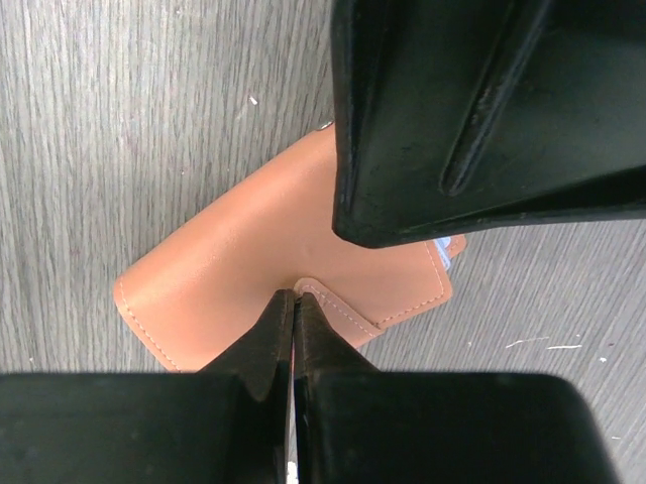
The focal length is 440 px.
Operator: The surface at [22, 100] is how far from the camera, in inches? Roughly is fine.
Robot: around 5 inches
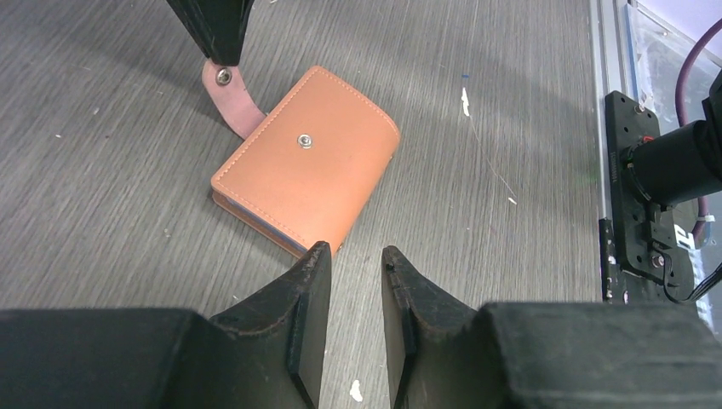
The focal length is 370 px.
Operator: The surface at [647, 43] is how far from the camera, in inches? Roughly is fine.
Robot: around 18 inches
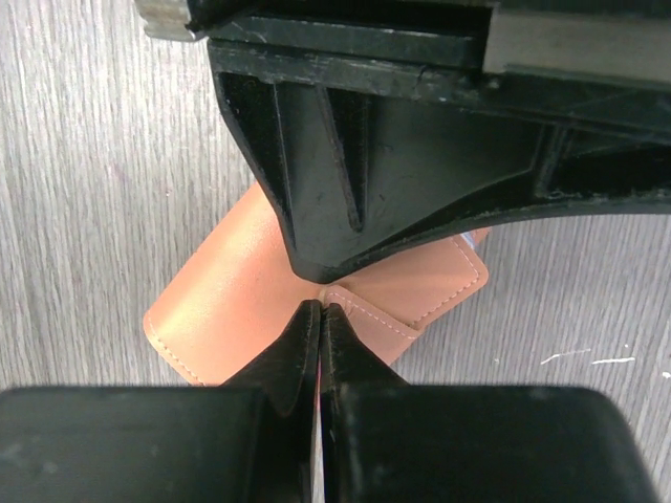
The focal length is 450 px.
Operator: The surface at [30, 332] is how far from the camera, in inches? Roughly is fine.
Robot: around 7 inches
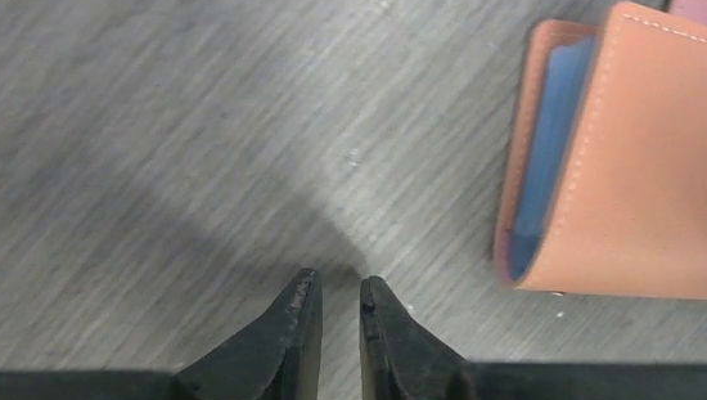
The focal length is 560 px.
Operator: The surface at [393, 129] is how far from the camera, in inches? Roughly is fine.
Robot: around 6 inches
